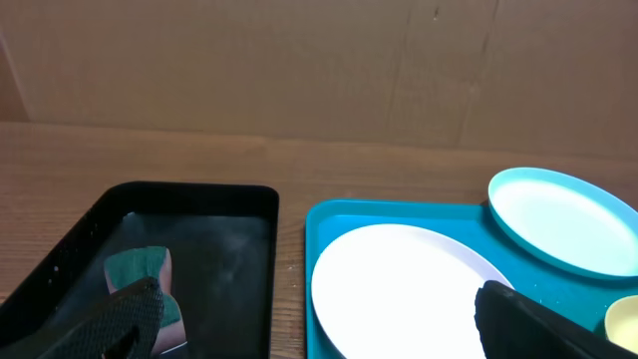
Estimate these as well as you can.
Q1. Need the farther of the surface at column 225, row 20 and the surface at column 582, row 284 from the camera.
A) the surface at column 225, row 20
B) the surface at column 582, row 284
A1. A

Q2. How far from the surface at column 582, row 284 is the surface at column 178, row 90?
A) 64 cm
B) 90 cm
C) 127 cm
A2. A

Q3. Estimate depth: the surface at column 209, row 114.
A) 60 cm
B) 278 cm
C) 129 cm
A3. A

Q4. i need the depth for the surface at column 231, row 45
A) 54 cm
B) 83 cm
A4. A

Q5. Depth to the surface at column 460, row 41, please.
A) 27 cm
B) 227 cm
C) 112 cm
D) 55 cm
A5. D

